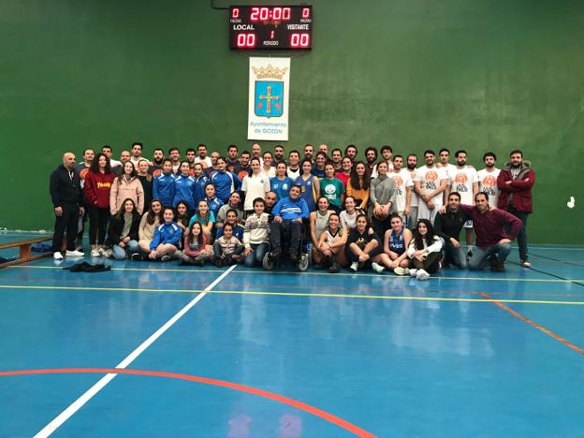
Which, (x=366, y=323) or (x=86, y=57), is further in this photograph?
(x=86, y=57)

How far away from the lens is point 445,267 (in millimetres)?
7820

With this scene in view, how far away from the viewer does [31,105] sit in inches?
444

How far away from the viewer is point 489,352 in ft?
12.1

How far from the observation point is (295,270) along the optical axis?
720 cm

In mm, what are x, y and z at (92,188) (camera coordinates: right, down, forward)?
(-3336, -508, 8172)

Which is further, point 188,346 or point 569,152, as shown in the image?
point 569,152

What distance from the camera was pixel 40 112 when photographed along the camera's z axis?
11.3 meters

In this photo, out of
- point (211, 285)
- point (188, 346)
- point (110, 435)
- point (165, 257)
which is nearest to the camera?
point (110, 435)

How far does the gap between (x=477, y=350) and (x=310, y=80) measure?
8.36 metres

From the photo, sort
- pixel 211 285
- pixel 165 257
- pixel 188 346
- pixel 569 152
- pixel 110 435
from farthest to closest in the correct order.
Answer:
pixel 569 152
pixel 165 257
pixel 211 285
pixel 188 346
pixel 110 435

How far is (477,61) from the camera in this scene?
35.3ft

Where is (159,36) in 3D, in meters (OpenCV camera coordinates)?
(-3.01, -4.14, 11.14)

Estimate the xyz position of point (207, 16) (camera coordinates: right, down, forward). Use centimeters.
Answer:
(-190, -455, 1099)

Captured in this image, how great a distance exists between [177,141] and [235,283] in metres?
5.95

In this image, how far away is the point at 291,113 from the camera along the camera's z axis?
10992 millimetres

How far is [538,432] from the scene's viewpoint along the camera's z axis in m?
2.50

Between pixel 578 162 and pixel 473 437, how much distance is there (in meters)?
10.2

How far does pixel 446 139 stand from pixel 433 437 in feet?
30.4

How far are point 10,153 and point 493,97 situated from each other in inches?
433

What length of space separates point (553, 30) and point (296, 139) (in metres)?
6.09

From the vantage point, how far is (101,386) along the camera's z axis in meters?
2.93
